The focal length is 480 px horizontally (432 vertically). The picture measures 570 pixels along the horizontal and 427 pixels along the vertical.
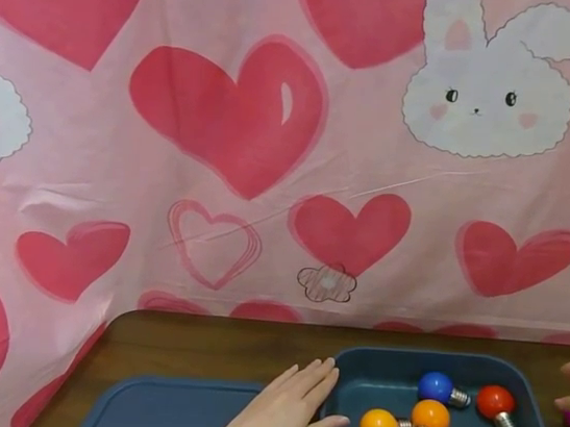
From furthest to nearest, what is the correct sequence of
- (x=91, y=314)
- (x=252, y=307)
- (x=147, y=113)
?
(x=252, y=307), (x=91, y=314), (x=147, y=113)

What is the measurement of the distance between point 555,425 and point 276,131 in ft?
1.73

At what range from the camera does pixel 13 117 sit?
1.797 feet

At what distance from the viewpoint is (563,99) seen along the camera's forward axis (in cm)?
47.8

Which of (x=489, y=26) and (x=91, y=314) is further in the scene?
(x=91, y=314)

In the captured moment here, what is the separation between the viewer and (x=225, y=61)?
570 mm

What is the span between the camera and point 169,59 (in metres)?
0.56

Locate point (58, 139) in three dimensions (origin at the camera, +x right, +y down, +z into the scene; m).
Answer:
(-0.253, -0.093, 0.565)

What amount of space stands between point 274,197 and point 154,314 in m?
0.36

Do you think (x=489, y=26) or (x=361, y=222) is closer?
(x=489, y=26)

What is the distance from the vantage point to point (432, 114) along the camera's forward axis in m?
0.53

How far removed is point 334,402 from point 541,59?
19.99 inches

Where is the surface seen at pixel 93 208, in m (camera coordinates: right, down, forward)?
(-0.233, -0.007, 0.613)

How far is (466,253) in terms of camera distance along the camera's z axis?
2.017 ft

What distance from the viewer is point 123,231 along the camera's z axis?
2.227 ft

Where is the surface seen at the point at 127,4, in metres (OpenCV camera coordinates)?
(-0.153, -0.227, 0.485)

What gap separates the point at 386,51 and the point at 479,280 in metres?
0.36

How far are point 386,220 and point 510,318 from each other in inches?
10.22

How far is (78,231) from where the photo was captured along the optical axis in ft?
2.07

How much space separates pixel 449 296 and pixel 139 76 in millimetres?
511

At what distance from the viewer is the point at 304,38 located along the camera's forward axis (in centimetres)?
51.6

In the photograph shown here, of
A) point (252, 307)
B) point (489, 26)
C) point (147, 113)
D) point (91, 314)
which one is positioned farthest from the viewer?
point (252, 307)
